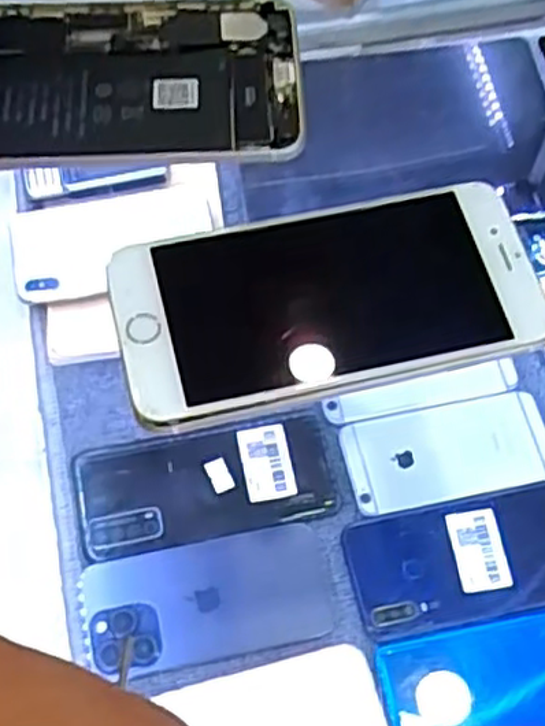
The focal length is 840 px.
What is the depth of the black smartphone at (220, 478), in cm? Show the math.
Edges: (77, 509), (328, 461)
True span across the view ≈ 16.4 cm
Span in pixels = sqrt((328 - 77)^2 + (509 - 461)^2) = 256 px
Depth = focal length * true span / span in pixels = 840 * 16.4 / 256 = 53.8 cm
